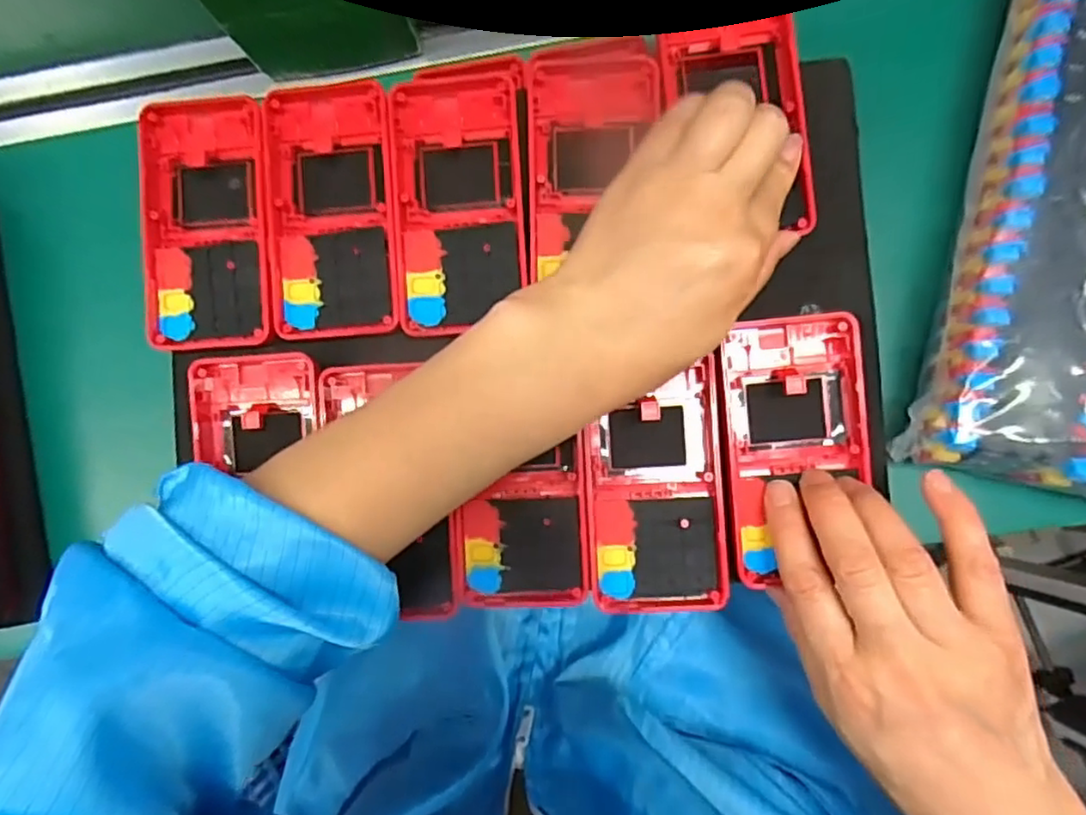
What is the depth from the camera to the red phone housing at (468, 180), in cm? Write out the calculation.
Edge pixels: (450, 65), (461, 331)
Physical size parallel to the image plane ≈ 12.8 cm
Size in the image = √((461 - 450)² + (331 - 65)²) = 266 px
Focal length ≈ 630 px
Distance from the camera = focal length × physical size / size in the image = 630 × 12.8 / 266 = 30.3 cm
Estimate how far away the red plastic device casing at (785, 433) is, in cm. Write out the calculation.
Edge pixels: (744, 322), (769, 584)
Physical size parallel to the image plane ≈ 12.2 cm
Size in the image = √((769 - 744)² + (584 - 322)²) = 263 px
Distance from the camera = focal length × physical size / size in the image = 630 × 12.2 / 263 = 29.2 cm
